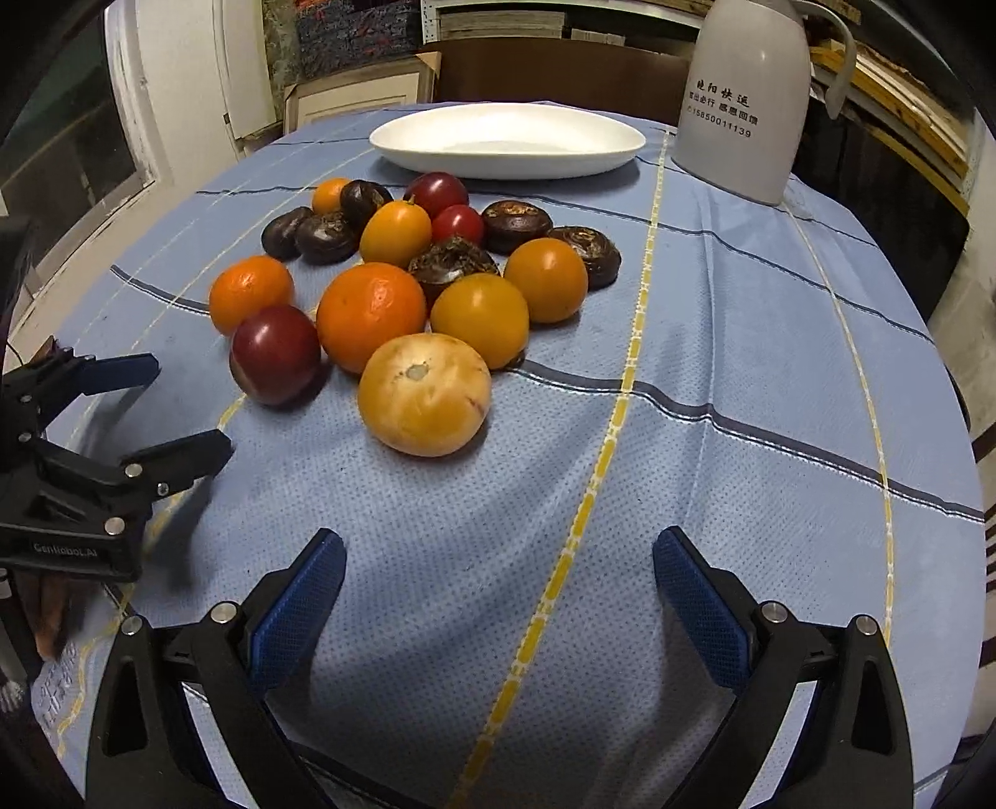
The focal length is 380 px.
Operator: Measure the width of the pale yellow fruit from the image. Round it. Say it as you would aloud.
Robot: four centimetres
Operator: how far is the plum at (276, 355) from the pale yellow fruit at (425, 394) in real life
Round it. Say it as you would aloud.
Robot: six centimetres
